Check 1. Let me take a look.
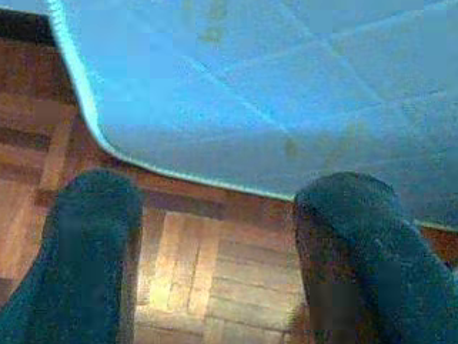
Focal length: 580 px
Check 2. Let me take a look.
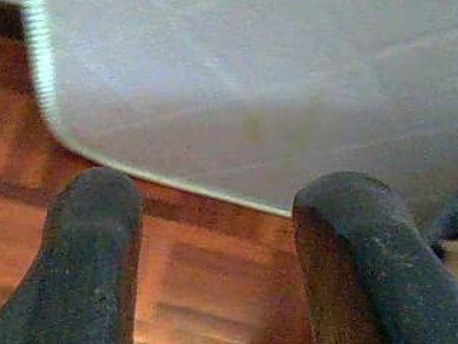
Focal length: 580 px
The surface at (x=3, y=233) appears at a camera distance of 64 cm.
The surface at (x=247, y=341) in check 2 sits 65 cm from the camera.
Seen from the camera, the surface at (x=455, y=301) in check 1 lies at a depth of 7 cm.
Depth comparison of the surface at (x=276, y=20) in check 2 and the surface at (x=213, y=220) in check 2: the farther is the surface at (x=213, y=220) in check 2.
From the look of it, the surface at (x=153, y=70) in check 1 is 47 cm from the camera.
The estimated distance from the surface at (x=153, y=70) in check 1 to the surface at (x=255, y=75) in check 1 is 9 cm.
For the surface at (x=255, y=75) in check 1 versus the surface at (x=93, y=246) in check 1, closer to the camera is the surface at (x=93, y=246) in check 1.
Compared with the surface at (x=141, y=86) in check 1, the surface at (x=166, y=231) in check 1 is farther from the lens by 22 cm.
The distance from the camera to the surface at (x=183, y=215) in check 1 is 73 cm.
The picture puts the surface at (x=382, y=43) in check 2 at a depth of 44 cm.
